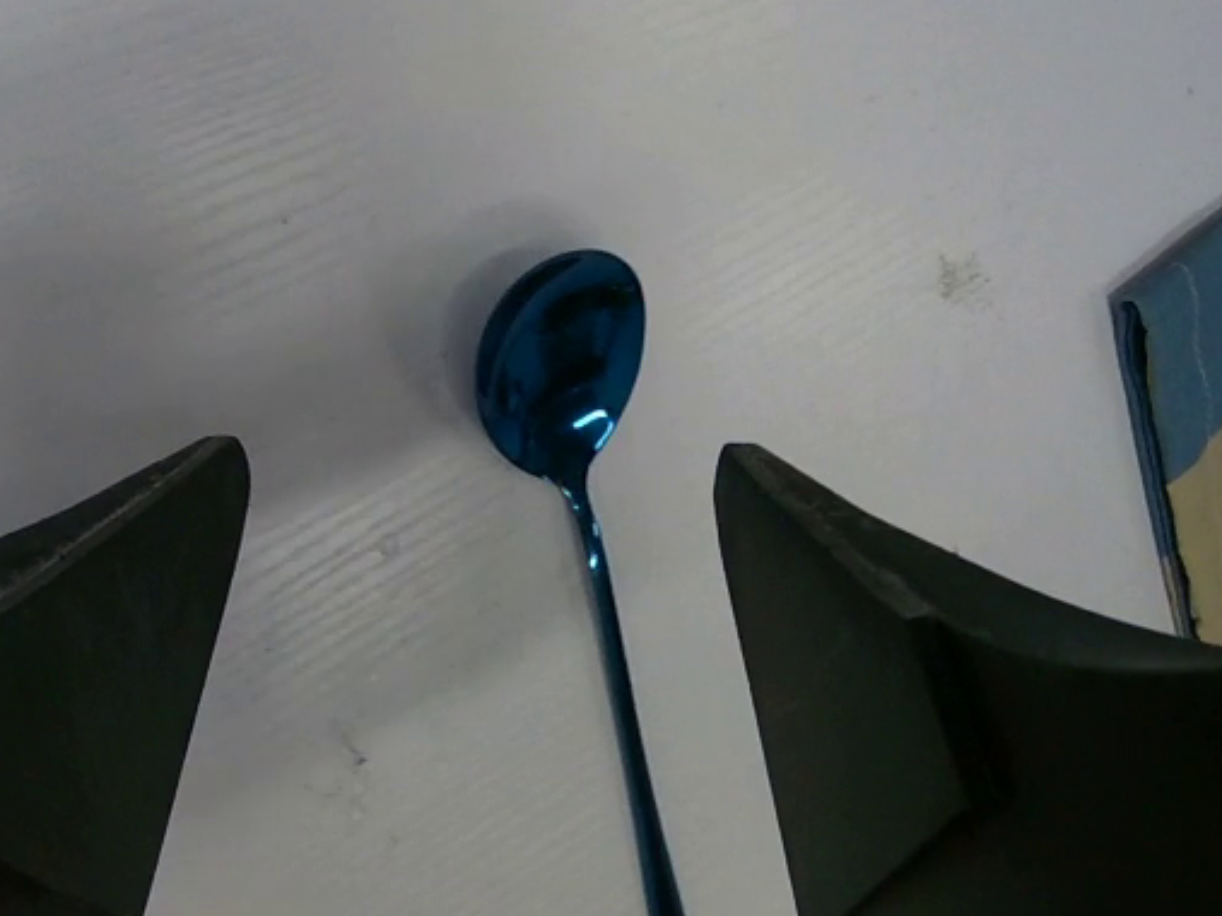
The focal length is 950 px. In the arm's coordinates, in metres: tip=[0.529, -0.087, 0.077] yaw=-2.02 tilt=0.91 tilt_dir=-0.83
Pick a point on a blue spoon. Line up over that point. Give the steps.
Blue spoon: pixel (560, 353)
Where the gripper would land: (390, 427)
Offset right in the picture: about 0.026 m
Offset up in the picture: about 0.016 m
Picture right, in the arm's axes = (cos(yaw), sin(yaw)) = (cos(-2.02), sin(-2.02)) = (-0.434, -0.901)
Picture up, in the arm's axes = (-sin(yaw), cos(yaw)) = (0.901, -0.434)
Move = offset right * picture right + offset up * picture up = 0.026 * (-0.434, -0.901) + 0.016 * (0.901, -0.434) = (0.003, -0.030) m
New position = tip + move = (0.529, -0.087) + (0.003, -0.030) = (0.532, -0.117) m
Distance to move = sqrt(0.003^2 + (-0.030)^2) = 0.030 m
Lined up already (within 0.02 m)? 0.030 >= 0.02, so no
